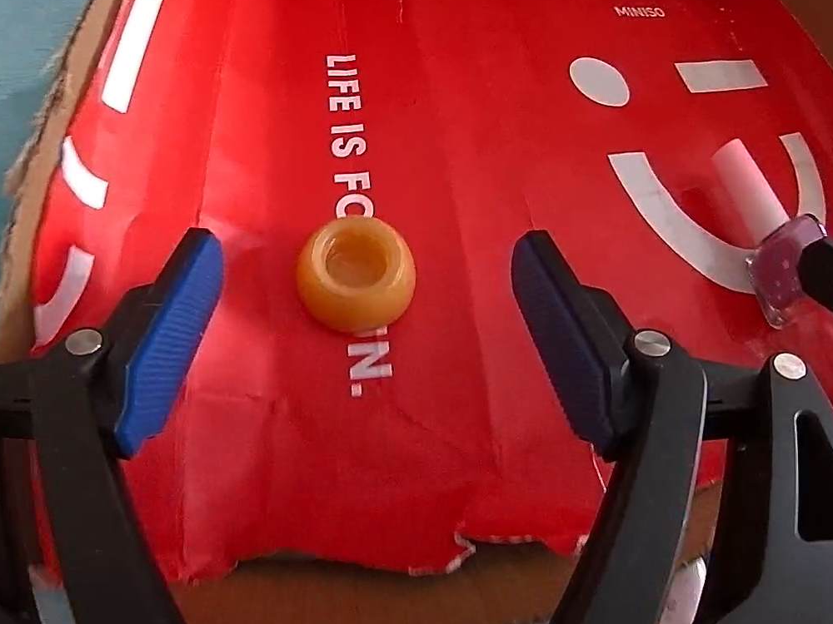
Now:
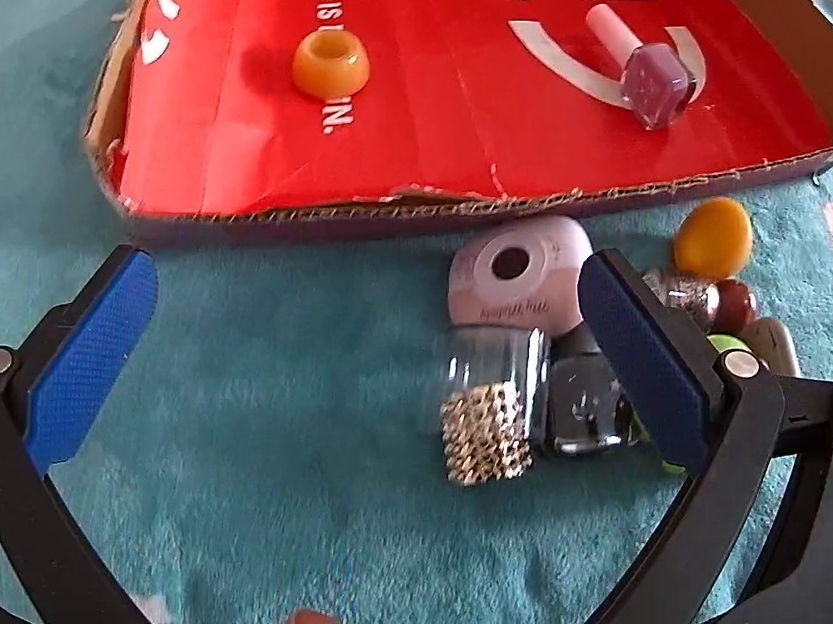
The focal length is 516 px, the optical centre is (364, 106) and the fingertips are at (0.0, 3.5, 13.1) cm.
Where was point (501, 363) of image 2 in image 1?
out of view
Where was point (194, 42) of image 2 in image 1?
[135, 241]
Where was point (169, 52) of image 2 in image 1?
[94, 280]
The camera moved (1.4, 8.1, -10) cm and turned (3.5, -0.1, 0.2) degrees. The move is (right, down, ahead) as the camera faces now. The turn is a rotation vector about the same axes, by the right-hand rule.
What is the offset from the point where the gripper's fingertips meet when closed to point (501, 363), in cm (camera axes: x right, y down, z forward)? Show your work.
Match in image 1: out of view, so can't triangulate
Depth by eye ≈ 13.8 cm
Right of the camera ≈ 4.1 cm
Down from the camera ≈ 7.8 cm
From the fingertips = (right, down, depth) - fingertips = (4.1, 7.8, 13.8) - (0.0, 3.5, 13.1) = (4.1, 4.3, 0.7) cm
If I closed now, would that point be between the fingertips? no
